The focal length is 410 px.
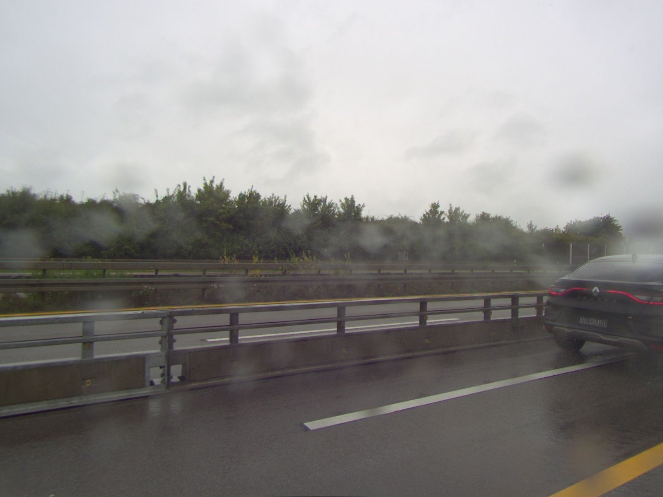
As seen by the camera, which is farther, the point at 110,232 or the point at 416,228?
the point at 416,228

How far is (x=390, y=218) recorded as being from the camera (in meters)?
50.3

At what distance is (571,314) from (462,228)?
53.2 meters

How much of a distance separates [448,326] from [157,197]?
34947 millimetres

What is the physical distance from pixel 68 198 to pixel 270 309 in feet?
121

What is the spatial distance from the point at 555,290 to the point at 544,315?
0.36 metres

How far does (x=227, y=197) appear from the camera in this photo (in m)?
39.2

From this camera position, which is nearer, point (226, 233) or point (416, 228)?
point (226, 233)

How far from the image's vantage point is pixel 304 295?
1353cm

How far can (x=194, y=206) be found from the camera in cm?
3835

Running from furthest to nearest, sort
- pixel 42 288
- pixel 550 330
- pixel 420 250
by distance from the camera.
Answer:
1. pixel 420 250
2. pixel 42 288
3. pixel 550 330

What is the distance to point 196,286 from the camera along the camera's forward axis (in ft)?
40.8

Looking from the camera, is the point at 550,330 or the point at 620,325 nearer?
the point at 620,325

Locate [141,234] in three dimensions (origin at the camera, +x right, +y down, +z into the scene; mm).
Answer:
(-15380, -1081, 32664)

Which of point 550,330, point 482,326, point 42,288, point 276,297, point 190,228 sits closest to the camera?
point 550,330

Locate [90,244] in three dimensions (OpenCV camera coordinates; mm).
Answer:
(-19040, -314, 31784)

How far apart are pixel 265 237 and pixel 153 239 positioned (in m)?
10.0

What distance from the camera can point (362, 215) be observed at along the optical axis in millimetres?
54995

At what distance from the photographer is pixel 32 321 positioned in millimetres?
7724

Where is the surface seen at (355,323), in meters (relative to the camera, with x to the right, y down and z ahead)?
(0.49, 1.48, 8.37)

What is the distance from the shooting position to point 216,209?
122 feet

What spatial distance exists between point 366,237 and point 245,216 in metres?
13.9

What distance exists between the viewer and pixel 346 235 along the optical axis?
44540mm
